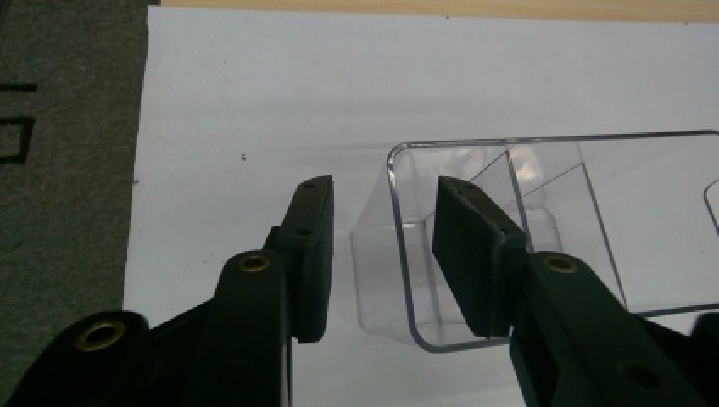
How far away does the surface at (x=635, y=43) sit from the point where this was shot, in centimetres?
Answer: about 28.0 centimetres
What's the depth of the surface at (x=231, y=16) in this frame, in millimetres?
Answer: about 245 millimetres
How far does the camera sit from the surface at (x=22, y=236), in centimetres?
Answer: about 80.2 centimetres
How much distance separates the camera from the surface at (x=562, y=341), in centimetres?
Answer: about 5.8 centimetres
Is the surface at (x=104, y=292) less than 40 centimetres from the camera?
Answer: no
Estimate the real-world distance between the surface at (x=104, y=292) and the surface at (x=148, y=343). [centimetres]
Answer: about 90.3 centimetres
